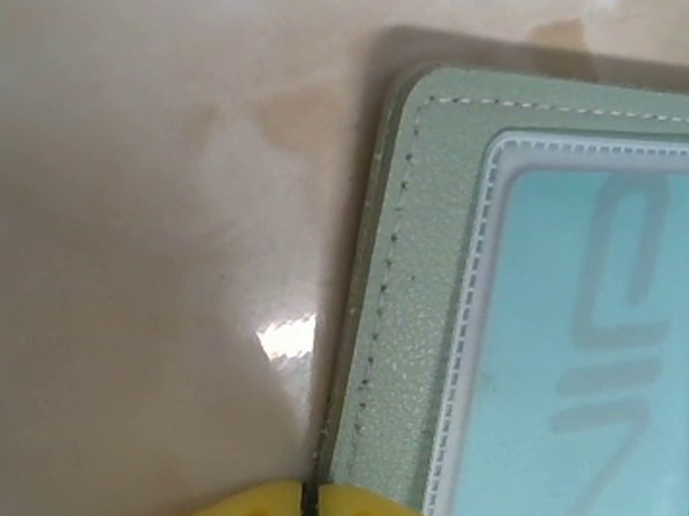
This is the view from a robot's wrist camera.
Looking at point (x=78, y=366) and point (x=490, y=329), what sits nearer the lens is point (x=78, y=366).
Measured from the camera, point (x=409, y=279) is nine centimetres away.
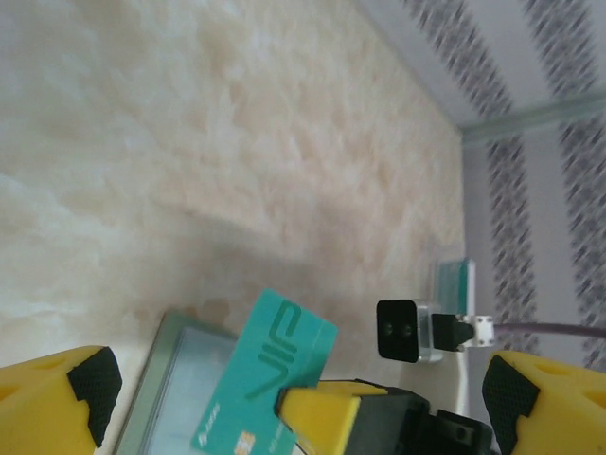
Looking at point (x=536, y=25) and point (x=601, y=203), what sits nearer the lens is point (x=536, y=25).
Measured from the camera, point (x=160, y=431) is twenty-three centimetres away.
